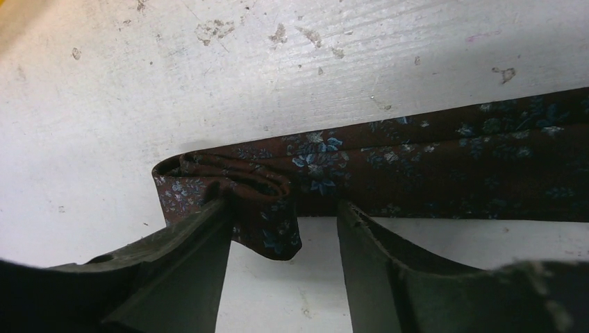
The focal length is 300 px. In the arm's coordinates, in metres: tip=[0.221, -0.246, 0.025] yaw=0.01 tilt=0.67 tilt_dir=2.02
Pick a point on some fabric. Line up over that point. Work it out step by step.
Fabric: pixel (485, 161)
Where the gripper would land: (282, 204)
Gap right in the picture ≈ 0.083 m
Gap up in the picture ≈ 0.030 m
Picture right, in the arm's axes = (cos(yaw), sin(yaw)) = (cos(0.01), sin(0.01)) = (1.000, 0.010)
Picture up, in the arm's axes = (-sin(yaw), cos(yaw)) = (-0.010, 1.000)
Move = gap right × picture right + gap up × picture up = 0.083 × (1.000, 0.010) + 0.030 × (-0.010, 1.000) = (0.083, 0.031) m
Goal = tip + move = (0.221, -0.246) + (0.083, 0.031) = (0.304, -0.215) m
Distance to move = √(0.083² + 0.031²) = 0.089 m
Lined up before the move (within 0.02 m)? 0.089 ≥ 0.02, so no
